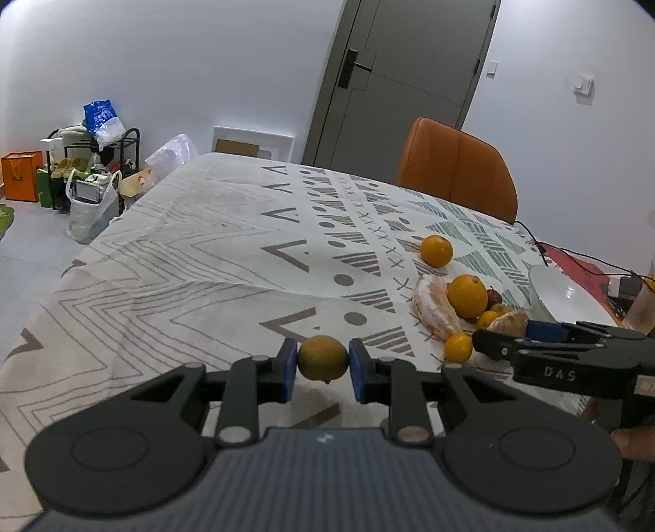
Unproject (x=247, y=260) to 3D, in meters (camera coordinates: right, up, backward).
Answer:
(-0.065, 0.011, -0.252)

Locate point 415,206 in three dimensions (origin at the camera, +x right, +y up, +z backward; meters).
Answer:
(0.149, 0.109, -0.474)

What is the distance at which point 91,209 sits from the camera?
3.808 feet

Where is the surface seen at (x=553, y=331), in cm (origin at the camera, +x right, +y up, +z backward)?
(21.0, -5.4, -21.7)

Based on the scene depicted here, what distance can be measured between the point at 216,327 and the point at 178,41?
68.53 inches

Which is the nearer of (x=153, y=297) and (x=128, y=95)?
(x=153, y=297)

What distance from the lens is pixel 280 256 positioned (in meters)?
0.27

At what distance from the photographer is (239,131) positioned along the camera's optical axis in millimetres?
1482

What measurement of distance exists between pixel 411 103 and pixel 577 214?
1.11m

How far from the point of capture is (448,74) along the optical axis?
4.589ft

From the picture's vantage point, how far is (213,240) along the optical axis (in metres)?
0.26

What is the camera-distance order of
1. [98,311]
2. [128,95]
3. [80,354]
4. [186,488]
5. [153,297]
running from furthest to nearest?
[128,95] > [153,297] > [98,311] > [80,354] > [186,488]

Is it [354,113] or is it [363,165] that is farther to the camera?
[363,165]

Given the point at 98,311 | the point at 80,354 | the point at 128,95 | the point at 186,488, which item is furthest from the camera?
the point at 128,95

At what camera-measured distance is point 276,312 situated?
0.22m

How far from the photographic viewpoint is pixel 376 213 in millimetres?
410

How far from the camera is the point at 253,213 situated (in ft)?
1.07

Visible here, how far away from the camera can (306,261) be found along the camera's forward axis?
0.27 meters

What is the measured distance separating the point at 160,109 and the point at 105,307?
170.0cm

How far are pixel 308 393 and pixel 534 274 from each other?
1.077ft

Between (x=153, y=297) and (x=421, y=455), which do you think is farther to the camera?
(x=153, y=297)

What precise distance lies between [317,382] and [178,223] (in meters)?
0.20

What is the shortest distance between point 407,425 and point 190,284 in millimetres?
192
